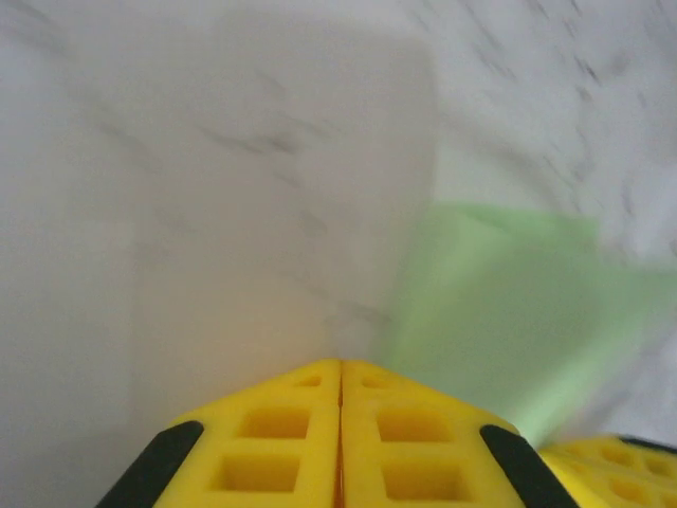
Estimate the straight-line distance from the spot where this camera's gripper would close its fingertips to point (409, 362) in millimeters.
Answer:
21

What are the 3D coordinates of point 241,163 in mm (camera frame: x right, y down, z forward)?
(-17, -16, 73)

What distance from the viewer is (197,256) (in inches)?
2.82

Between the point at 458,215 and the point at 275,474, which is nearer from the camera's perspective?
the point at 275,474

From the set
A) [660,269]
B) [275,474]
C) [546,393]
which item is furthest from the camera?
[660,269]

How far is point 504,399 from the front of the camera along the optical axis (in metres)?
0.135

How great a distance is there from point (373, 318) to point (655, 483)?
0.128m

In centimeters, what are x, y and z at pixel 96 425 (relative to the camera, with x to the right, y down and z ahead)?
(-4.0, 2.9, 6.8)

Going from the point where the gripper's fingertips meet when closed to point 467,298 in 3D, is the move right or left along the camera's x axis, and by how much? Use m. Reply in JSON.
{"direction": "right", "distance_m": 0.035}

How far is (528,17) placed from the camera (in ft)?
0.346

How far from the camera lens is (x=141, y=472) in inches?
2.07

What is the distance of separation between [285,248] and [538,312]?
0.097 metres

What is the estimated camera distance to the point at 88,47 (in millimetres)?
57

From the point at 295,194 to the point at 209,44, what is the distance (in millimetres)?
29

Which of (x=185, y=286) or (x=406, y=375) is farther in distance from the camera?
(x=406, y=375)

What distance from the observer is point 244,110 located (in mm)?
71

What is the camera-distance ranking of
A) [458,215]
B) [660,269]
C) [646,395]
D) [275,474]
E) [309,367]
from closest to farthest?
1. [275,474]
2. [309,367]
3. [458,215]
4. [660,269]
5. [646,395]

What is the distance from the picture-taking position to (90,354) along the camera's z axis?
0.214 feet

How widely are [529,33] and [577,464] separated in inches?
5.75

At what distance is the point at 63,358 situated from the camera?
2.50 inches

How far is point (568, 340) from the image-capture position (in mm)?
151

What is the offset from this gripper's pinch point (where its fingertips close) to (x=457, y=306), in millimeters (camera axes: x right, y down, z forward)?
(32, -15, 17)

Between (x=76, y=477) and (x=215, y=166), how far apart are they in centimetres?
5.7

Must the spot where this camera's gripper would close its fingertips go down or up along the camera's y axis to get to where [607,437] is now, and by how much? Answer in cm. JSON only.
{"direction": "down", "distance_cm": 4.7}

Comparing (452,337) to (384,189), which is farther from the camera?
(452,337)

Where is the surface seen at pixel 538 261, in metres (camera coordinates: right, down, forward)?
(0.064, 0.003, 0.130)

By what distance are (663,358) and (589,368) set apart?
82 millimetres
